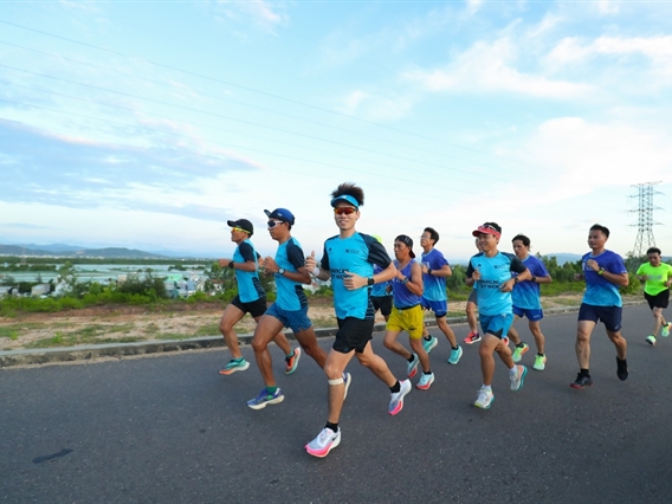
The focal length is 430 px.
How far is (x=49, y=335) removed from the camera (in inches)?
272

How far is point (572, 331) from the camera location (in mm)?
9515

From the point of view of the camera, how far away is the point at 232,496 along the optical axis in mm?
2840

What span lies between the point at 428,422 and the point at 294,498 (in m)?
1.77

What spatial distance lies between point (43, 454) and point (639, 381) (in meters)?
6.96

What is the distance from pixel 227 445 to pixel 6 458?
5.29 feet

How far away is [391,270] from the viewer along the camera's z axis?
3847 mm

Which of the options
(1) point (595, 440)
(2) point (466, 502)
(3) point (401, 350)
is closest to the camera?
(2) point (466, 502)

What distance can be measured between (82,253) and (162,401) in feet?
84.8

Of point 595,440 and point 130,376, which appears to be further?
point 130,376

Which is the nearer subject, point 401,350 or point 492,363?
point 492,363

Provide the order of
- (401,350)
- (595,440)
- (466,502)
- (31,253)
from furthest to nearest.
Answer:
(31,253), (401,350), (595,440), (466,502)

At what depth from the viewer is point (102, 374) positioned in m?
5.35

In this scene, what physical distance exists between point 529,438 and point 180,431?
315 cm

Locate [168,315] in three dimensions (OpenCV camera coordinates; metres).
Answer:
(-3.58, 1.36, 9.24)

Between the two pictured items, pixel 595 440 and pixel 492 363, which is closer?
pixel 595 440

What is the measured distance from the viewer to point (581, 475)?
3.22 m

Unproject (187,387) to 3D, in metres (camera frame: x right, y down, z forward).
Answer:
(-1.71, 1.57, 4.98)

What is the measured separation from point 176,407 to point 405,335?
206 inches

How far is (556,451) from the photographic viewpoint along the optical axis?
3.60m

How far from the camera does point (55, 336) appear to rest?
6.78 meters

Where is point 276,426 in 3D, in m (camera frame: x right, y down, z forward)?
(-0.55, 1.62, 3.95)

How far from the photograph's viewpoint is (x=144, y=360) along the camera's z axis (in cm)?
603
